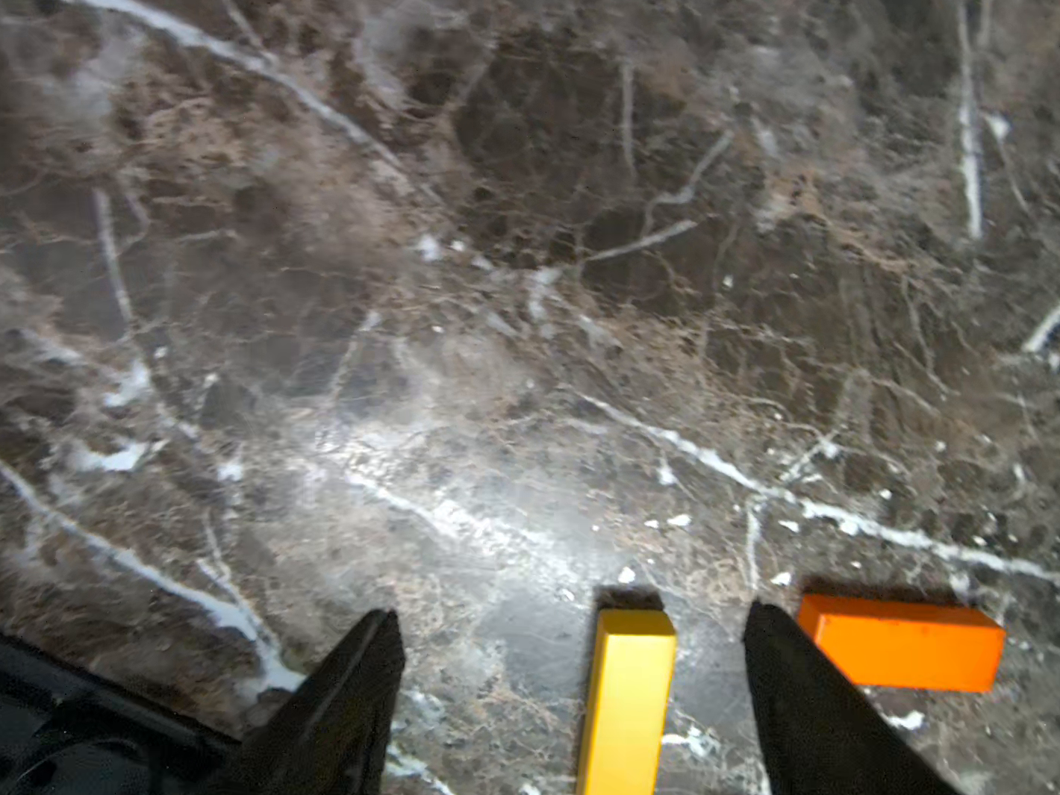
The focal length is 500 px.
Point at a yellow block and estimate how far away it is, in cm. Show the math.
Position in the image: (634, 650)
Edges: (588, 703), (665, 713)
Size in pixels = √((665 - 588)² + (713 - 703)²) = 78 px
Real size ≈ 3.1 cm
Depth = focal length × real size / size in pixels = 500 × 3.1 / 78 = 19.9 cm
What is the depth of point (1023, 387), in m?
0.220
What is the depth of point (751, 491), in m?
0.210
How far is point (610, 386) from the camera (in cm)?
19.7
